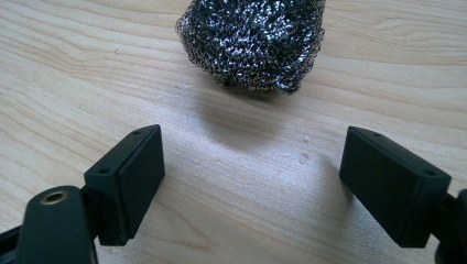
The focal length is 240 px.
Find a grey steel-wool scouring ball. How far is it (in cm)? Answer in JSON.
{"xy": [250, 40], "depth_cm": 8.2}
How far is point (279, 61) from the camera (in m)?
0.085
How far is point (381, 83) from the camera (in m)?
0.126
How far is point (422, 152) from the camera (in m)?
0.109
